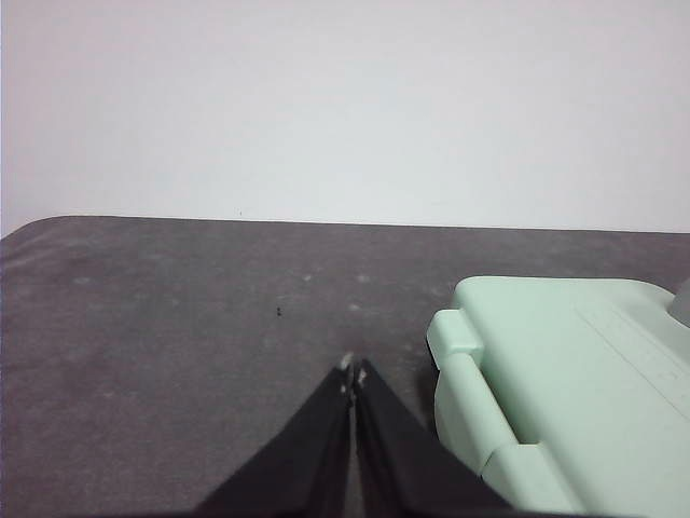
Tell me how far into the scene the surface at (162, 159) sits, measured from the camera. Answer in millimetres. 674 millimeters
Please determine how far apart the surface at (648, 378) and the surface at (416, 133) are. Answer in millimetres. 507 millimeters
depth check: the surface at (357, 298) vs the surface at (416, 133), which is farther The surface at (416, 133)
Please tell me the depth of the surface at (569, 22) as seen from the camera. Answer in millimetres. 654 millimeters
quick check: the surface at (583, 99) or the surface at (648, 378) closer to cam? The surface at (648, 378)
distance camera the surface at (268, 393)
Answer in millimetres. 366 millimeters
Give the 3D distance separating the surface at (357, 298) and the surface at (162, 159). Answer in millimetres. 358 millimeters
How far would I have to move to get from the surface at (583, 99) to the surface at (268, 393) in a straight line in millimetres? 611 millimeters
